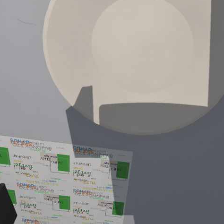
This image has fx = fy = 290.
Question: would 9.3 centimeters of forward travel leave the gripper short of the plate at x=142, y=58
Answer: Yes

